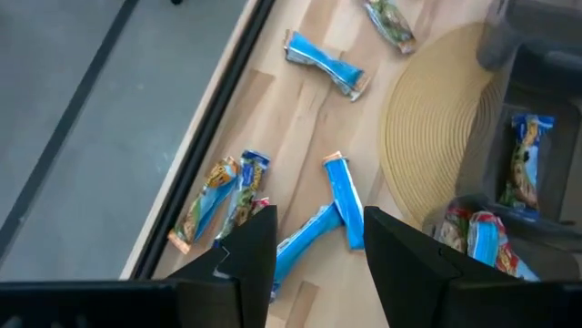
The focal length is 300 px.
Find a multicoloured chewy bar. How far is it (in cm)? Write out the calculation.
Pixel: (350, 78)
Endpoints: (284, 39), (363, 89)
Apparent size = √((363 − 284)² + (89 − 39)²) = 93 px
Actual size ≈ 13.2 cm
Depth = focal length × actual size ÷ apparent size = 300 × 13.2 ÷ 93 = 42.6 cm
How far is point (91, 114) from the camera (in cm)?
141.8
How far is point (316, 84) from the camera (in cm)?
42.1
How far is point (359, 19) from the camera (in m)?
0.437
